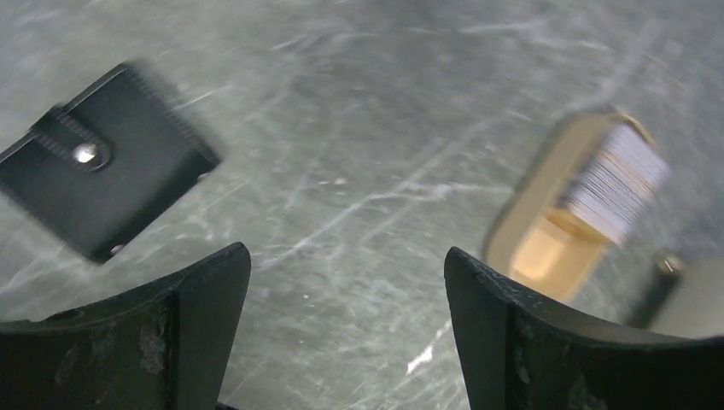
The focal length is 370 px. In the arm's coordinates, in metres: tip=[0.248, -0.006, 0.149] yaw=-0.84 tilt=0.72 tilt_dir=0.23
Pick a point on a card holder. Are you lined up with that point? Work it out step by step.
Card holder: at (109, 158)
Going straight down, the gripper lands at: (280, 182)
Gap right in the picture ≈ -0.104 m
Gap up in the picture ≈ 0.025 m
Picture right, in the arm's axes = (cos(yaw), sin(yaw)) = (cos(-0.84), sin(-0.84)) = (0.667, -0.745)
Picture up, in the arm's axes = (-sin(yaw), cos(yaw)) = (0.745, 0.667)
Move = gap right · picture right + gap up · picture up = -0.104 · (0.667, -0.745) + 0.025 · (0.745, 0.667) = (-0.051, 0.094) m
Goal = tip + move = (0.248, -0.006) + (-0.051, 0.094) = (0.197, 0.088) m
Distance to move = √((-0.051)² + 0.094²) = 0.107 m
Lined up (within 0.02 m)? 0.107 ≥ 0.02, so no
